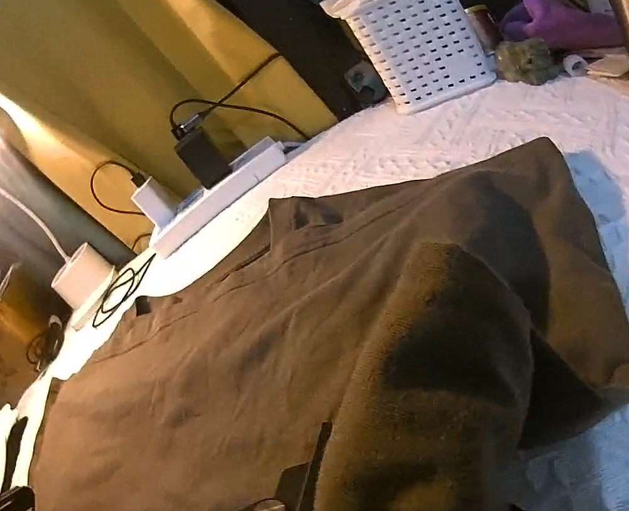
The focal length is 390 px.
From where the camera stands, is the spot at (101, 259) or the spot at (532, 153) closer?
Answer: the spot at (532, 153)
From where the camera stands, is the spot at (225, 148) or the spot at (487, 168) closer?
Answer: the spot at (487, 168)
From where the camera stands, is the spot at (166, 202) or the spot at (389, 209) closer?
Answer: the spot at (389, 209)
